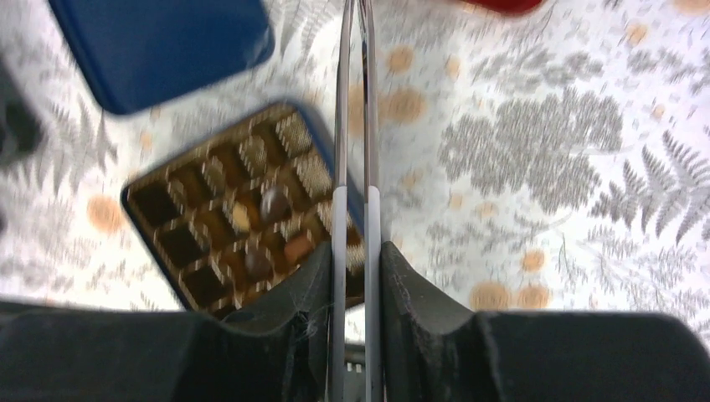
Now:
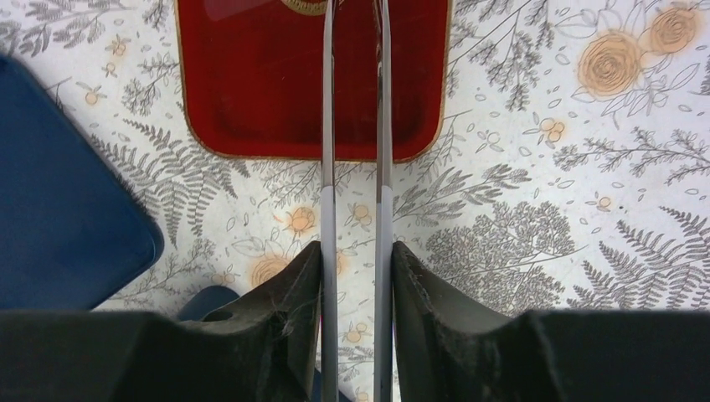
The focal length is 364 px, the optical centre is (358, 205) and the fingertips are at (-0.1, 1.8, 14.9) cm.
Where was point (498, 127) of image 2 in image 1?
[591, 17]
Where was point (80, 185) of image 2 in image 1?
out of view
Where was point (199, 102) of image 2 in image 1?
out of view
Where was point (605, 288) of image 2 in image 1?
[636, 190]
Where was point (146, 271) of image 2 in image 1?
[248, 72]
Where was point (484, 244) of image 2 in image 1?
[546, 121]
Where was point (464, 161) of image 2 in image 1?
[553, 40]
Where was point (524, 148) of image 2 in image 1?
[607, 41]
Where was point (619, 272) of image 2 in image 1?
[652, 178]
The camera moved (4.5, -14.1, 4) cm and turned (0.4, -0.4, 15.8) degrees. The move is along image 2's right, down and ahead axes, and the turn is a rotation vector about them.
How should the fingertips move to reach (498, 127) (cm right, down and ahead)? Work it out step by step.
Match in image 1: (591, 17)
Lens distortion: small
Corrected for the turn = (591, 17) rotated by (-0.4, 0.4, -15.8) degrees = (534, -37)
Disparity in y = -37 - 127 = -164 px
Pixels from centre = -37 - 205 = -242 px
Depth = (focal length * move down - pixels from centre * move ahead) / disparity = (364 * (-14.1) - (-242) * 4) / (-164) = (-5132.4 - (-968)) / (-164) = -4164.4 / (-164) = 25.4 cm
Right of the camera = (x - centre x) * depth / focal length = (498 - 358) * 25.4 / 364 = 9.8 cm
Down from the camera = (y - centre y) * depth / focal length = (127 - 205) * 25.4 / 364 = -5.4 cm
From the fingertips = (right, down, depth) - fingertips = (9.8, -5.4, 25.4) - (-0.1, 1.8, 14.9) = (9.9, -7.2, 10.5) cm
Would closing now pinch that exact spot? no
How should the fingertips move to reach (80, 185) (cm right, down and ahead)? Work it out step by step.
Match in image 1: out of view, so can't triangulate
Depth ≈ 27.3 cm
Right of the camera ≈ -21.2 cm
Down from the camera ≈ -1.5 cm
From the fingertips = (right, down, depth) - fingertips = (-21.2, -1.5, 27.3) - (-0.1, 1.8, 14.9) = (-21.1, -3.3, 12.4) cm
Would closing now pinch that exact spot? no
